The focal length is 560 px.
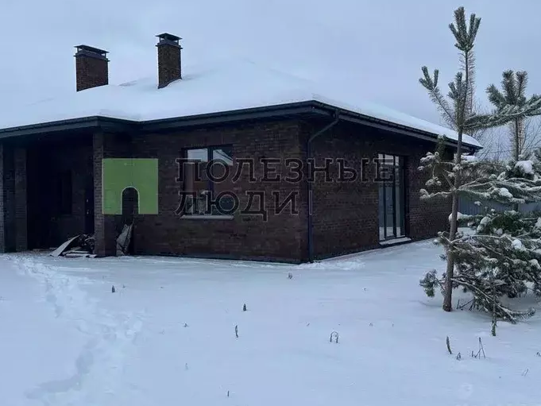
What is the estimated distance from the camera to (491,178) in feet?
20.1

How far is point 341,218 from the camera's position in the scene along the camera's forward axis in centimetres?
1184

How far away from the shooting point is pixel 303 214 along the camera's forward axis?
10519 millimetres

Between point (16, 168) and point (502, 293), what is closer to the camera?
point (502, 293)

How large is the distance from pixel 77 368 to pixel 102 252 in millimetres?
8028

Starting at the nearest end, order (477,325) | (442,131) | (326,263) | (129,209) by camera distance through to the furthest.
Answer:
(477,325), (326,263), (129,209), (442,131)

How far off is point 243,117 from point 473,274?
5.48 m

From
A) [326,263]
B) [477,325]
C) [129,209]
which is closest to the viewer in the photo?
[477,325]

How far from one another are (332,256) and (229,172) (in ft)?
8.91

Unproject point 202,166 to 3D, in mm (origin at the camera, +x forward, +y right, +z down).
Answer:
(11525, -1394, -756)

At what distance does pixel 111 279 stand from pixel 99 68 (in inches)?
369

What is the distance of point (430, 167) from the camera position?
628 cm

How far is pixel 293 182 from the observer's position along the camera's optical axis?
410 inches

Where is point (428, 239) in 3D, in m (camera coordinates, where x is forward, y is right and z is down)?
(15.59, 4.35, 1.00)

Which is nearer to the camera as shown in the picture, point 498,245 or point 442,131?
point 498,245

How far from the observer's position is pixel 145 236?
12.3 meters

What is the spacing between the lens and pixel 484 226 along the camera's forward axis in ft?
20.7

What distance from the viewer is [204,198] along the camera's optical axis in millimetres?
11574

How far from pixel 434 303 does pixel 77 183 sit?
10056 mm

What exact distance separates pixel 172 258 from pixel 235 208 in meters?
1.81

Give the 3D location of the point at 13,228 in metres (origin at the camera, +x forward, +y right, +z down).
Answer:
(13.98, -6.49, 0.64)

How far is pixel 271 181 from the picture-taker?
34.9 feet

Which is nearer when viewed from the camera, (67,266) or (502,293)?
(502,293)
